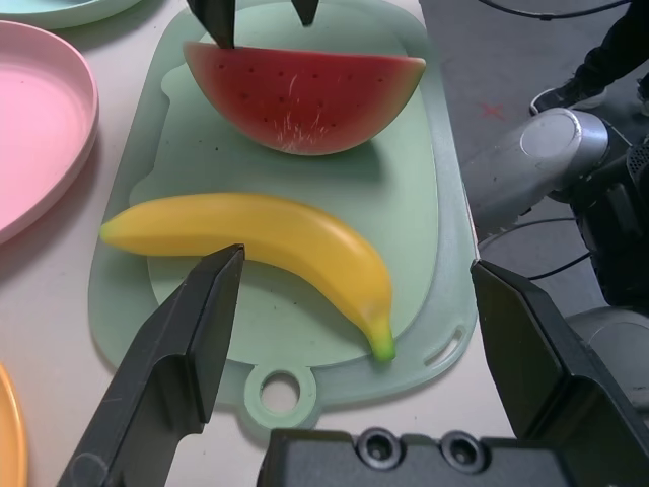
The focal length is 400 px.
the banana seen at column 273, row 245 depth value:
21 cm
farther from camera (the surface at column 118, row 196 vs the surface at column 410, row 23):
the surface at column 410, row 23
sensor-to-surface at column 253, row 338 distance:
22 cm
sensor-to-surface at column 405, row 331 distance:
22 cm
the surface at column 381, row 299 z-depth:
21 cm
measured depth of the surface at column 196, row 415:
9 cm
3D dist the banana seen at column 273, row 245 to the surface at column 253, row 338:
5 cm
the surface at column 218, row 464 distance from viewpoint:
19 cm
